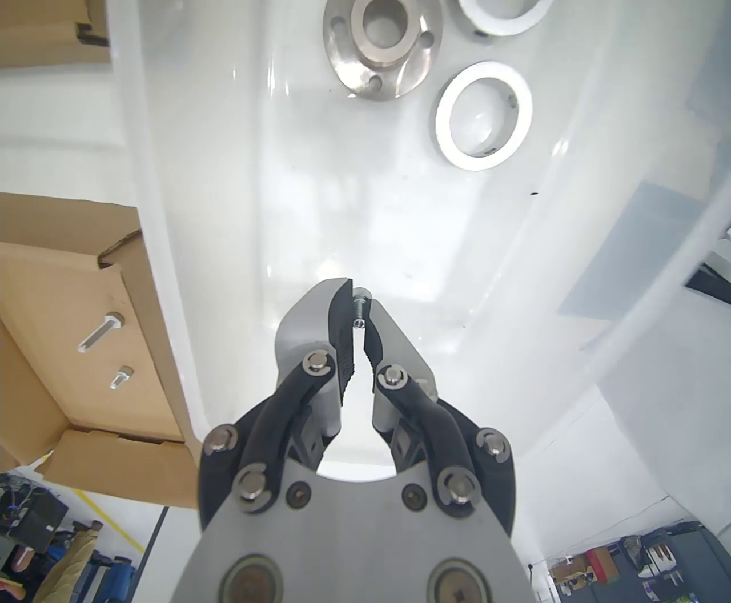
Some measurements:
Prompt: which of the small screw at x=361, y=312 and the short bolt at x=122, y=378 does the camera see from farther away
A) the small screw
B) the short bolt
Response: B

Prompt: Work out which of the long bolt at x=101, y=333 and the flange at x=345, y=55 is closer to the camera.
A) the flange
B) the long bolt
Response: A

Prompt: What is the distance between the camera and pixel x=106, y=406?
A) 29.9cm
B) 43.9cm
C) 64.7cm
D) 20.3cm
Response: A

